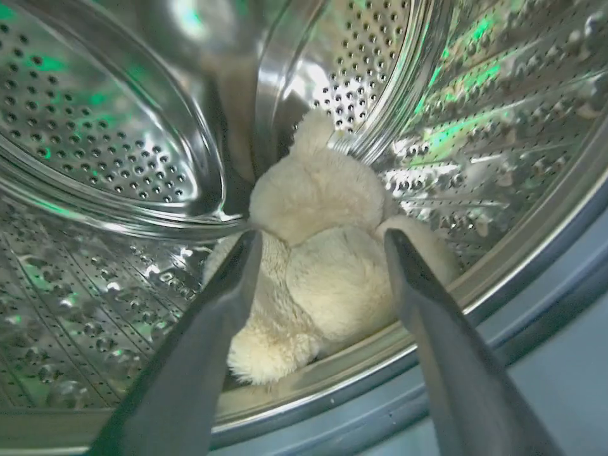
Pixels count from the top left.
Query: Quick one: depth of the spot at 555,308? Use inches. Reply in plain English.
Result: Roughly 5.8 in from the viewpoint.
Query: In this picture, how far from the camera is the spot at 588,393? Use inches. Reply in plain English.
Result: Close to 4.9 in.
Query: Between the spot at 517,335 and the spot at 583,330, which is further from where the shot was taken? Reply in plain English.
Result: The spot at 517,335.
